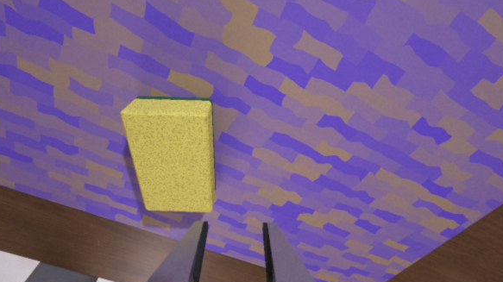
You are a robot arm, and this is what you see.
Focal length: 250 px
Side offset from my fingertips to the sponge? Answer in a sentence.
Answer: To line the gripper up with the sponge, it needs to move 5.2 cm left.
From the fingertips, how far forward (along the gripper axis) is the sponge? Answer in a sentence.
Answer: The forward distance from the fingertips along the tool axis to the sponge is 8.7 cm.
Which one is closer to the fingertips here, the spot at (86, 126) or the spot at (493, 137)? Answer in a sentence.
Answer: Of the spot at (86, 126) and the spot at (493, 137), the manipulator's fingertips sit nearer to the spot at (86, 126).
